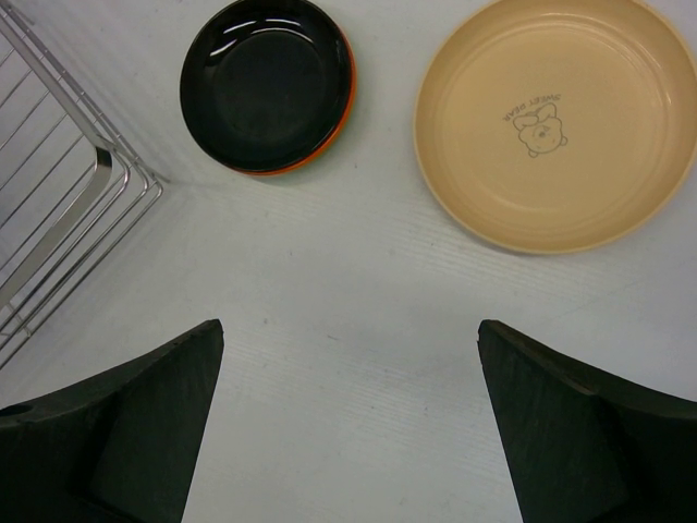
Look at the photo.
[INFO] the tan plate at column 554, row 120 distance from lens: 0.328 metres.
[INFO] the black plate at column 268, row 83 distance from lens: 0.363 metres.
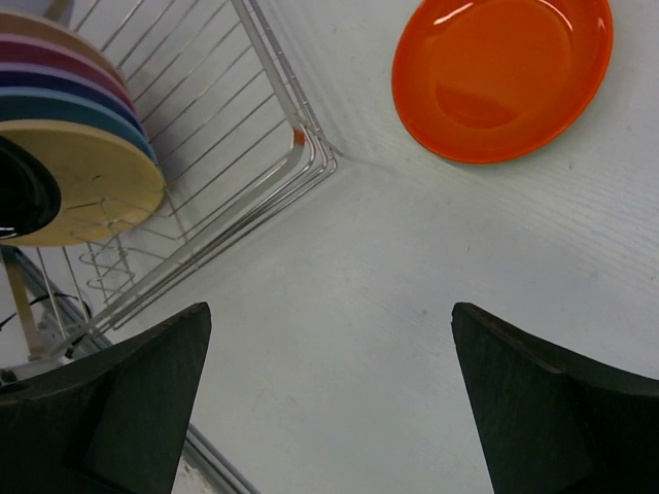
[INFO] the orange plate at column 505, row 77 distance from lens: 0.300 metres.
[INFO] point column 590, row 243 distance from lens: 0.284 metres.
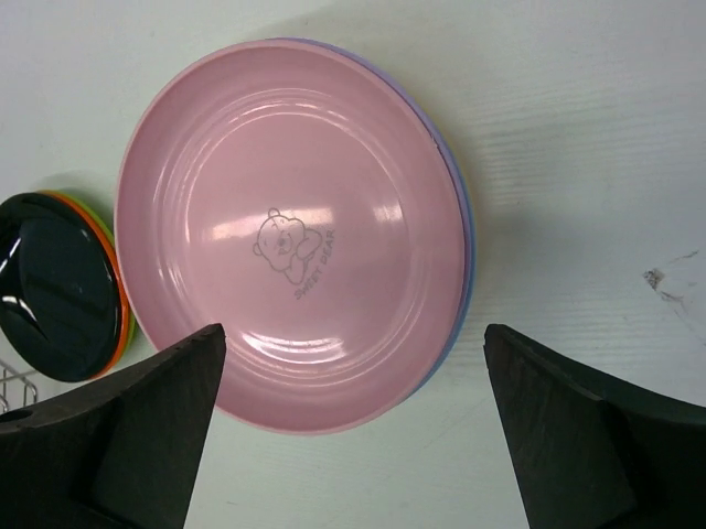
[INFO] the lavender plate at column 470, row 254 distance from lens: 0.196 metres.
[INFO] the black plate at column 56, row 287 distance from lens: 0.343 metres.
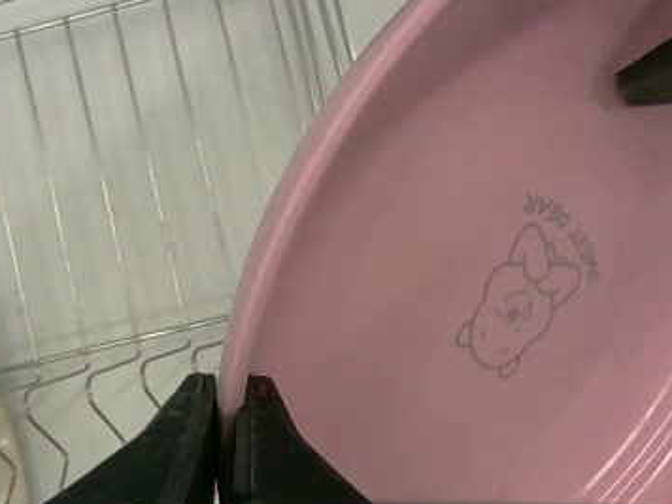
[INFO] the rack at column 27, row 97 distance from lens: 0.436 metres.
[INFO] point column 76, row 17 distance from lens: 0.442 metres.
